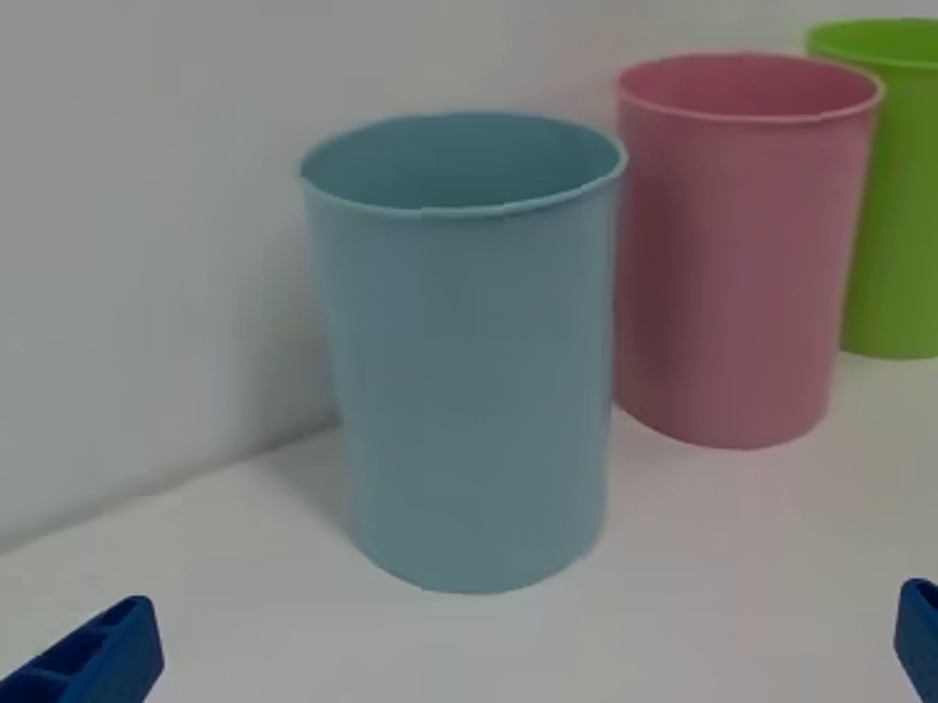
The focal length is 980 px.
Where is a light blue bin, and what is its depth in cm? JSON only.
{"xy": [462, 352], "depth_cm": 45.9}
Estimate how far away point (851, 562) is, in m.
0.549
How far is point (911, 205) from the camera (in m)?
0.687
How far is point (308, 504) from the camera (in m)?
0.611
